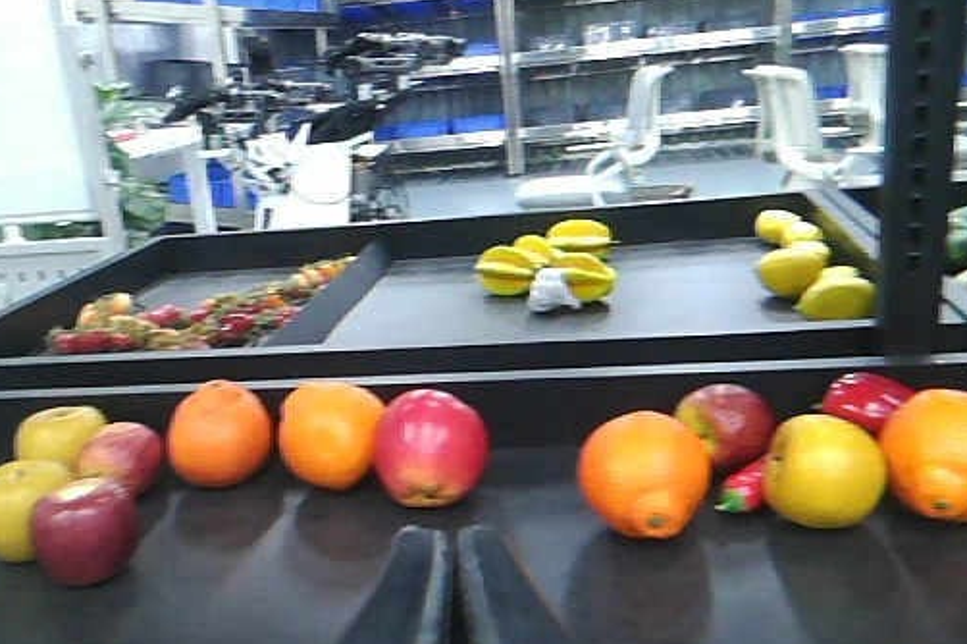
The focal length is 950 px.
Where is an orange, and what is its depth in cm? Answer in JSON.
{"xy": [642, 467], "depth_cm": 67.5}
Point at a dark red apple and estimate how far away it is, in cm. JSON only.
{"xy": [87, 525], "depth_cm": 69.7}
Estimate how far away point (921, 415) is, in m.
0.678
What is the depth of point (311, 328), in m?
1.263
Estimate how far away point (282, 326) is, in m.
1.324
